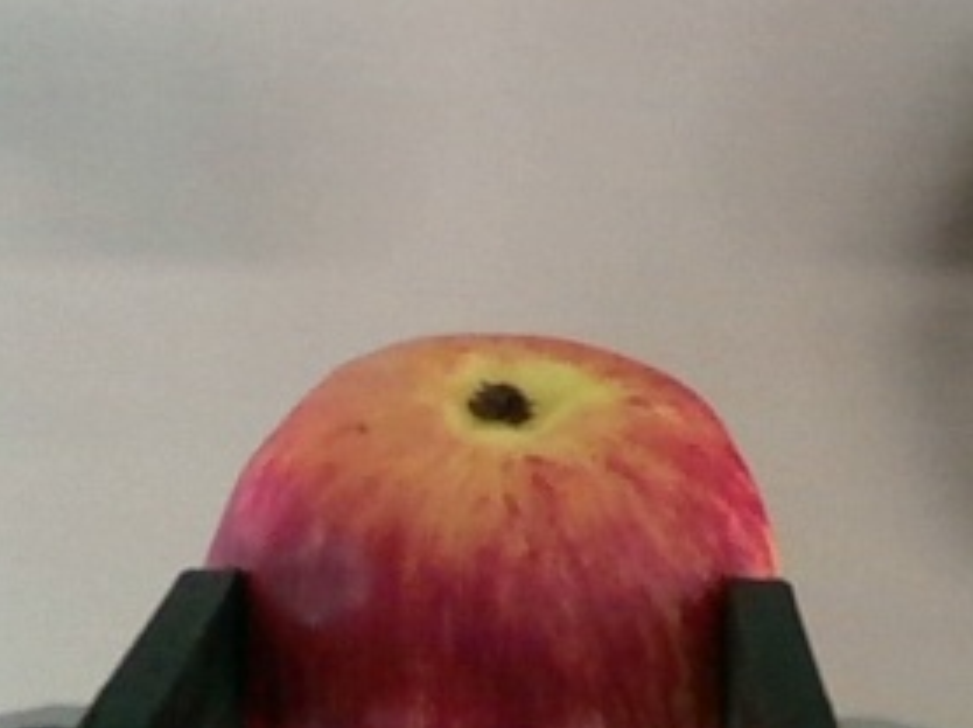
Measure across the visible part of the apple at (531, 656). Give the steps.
Real span: about 5.0 cm
Edge pixels: (253, 656), (719, 656)
Apparent span = 719 - 253 = 466 px
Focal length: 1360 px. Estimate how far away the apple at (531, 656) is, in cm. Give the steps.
Depth = focal length * real span / apparent span = 1360 * 5.0 / 466 = 14.6 cm
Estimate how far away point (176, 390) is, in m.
0.394
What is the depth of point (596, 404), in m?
0.160
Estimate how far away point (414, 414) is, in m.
0.156
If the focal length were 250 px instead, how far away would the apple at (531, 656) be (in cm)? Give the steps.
Depth = focal length * real span / apparent span = 250 * 5.0 / 466 = 2.7 cm
